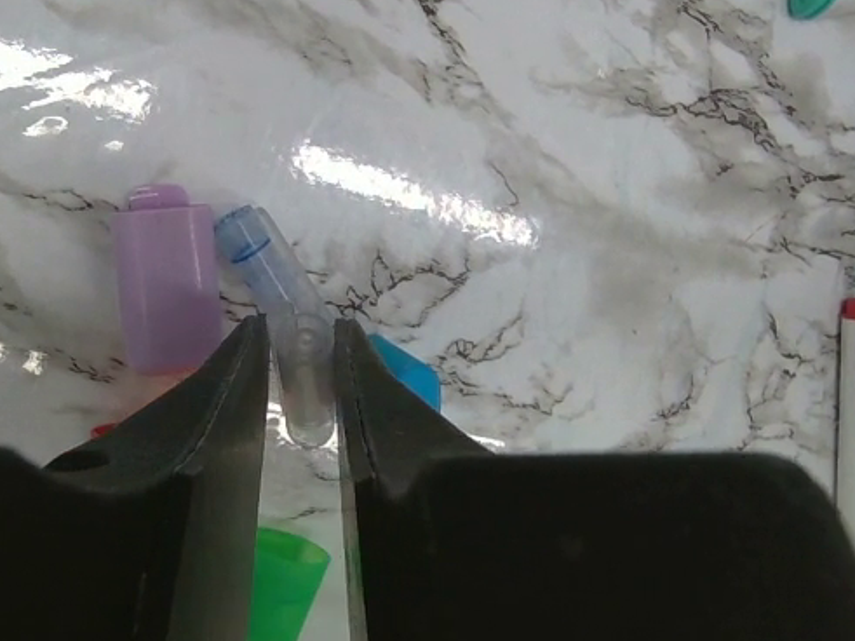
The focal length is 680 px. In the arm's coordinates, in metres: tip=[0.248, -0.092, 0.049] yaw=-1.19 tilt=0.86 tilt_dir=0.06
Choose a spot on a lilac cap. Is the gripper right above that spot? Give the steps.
Lilac cap: pixel (171, 307)
Going straight down, the gripper lands at: (269, 315)
Error right in the picture ≈ -0.026 m
Error up in the picture ≈ 0.005 m
Picture right, in the arm's axes = (cos(yaw), sin(yaw)) = (cos(-1.19), sin(-1.19)) = (0.372, -0.928)
Picture up, in the arm's axes = (-sin(yaw), cos(yaw)) = (0.928, 0.372)
Move = error right × picture right + error up × picture up = -0.026 × (0.372, -0.928) + 0.005 × (0.928, 0.372) = (-0.005, 0.026) m
Goal = tip + move = (0.248, -0.092) + (-0.005, 0.026) = (0.243, -0.066) m
Distance to move = √((-0.005)² + 0.026²) = 0.026 m
Lined up (within 0.02 m)? 0.026 ≥ 0.02, so no
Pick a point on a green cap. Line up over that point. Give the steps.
Green cap: pixel (289, 565)
Going straight down, the gripper lands at: (269, 315)
Error right in the picture ≈ 0.004 m
Error up in the picture ≈ -0.067 m
Picture right, in the arm's axes = (cos(yaw), sin(yaw)) = (cos(-1.19), sin(-1.19)) = (0.372, -0.928)
Picture up, in the arm's axes = (-sin(yaw), cos(yaw)) = (0.928, 0.372)
Move = error right × picture right + error up × picture up = 0.004 × (0.372, -0.928) + (-0.067) × (0.928, 0.372) = (-0.061, -0.029) m
Goal = tip + move = (0.248, -0.092) + (-0.061, -0.029) = (0.187, -0.121) m
Distance to move = √((-0.061)² + (-0.029)²) = 0.068 m
Lined up to begin with (within 0.02 m)? 0.068 ≥ 0.02, so no
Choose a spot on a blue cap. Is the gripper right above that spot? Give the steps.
Blue cap: pixel (415, 368)
Going straight down, the gripper lands at: (269, 315)
Error right in the picture ≈ 0.032 m
Error up in the picture ≈ -0.012 m
Picture right, in the arm's axes = (cos(yaw), sin(yaw)) = (cos(-1.19), sin(-1.19)) = (0.372, -0.928)
Picture up, in the arm's axes = (-sin(yaw), cos(yaw)) = (0.928, 0.372)
Move = error right × picture right + error up × picture up = 0.032 × (0.372, -0.928) + (-0.012) × (0.928, 0.372) = (0.001, -0.034) m
Goal = tip + move = (0.248, -0.092) + (0.001, -0.034) = (0.249, -0.126) m
Distance to move = √(0.001² + (-0.034)²) = 0.034 m
Lined up (within 0.02 m)? 0.034 ≥ 0.02, so no
